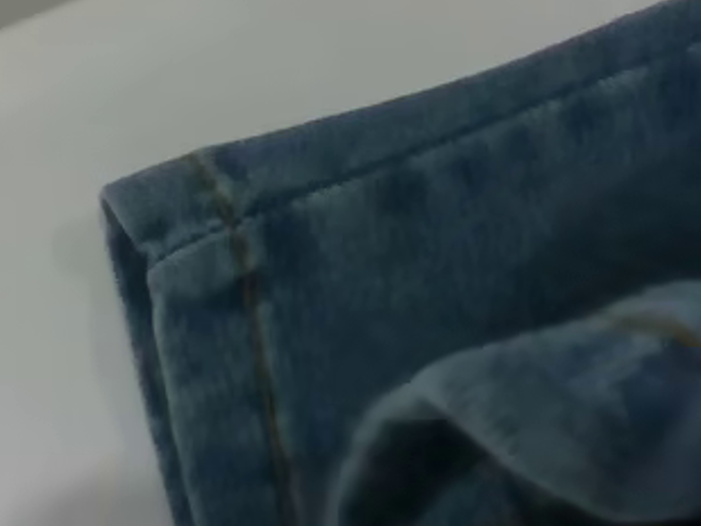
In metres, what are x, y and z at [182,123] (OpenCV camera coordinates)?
(-0.034, -0.028, 0.278)

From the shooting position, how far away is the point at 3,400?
254 millimetres

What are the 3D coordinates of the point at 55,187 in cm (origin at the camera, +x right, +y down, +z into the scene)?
(-5.8, -1.5, 27.0)

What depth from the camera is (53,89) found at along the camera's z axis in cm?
27.7

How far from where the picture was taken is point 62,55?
0.28 m

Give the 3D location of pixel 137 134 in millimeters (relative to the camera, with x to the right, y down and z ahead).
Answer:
(-43, -26, 276)

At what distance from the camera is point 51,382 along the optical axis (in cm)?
25.6

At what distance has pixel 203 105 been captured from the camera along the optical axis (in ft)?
0.92

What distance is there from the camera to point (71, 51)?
281mm

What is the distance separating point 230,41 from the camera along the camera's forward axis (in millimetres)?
285

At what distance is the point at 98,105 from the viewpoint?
277 mm

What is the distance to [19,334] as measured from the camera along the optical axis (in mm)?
259
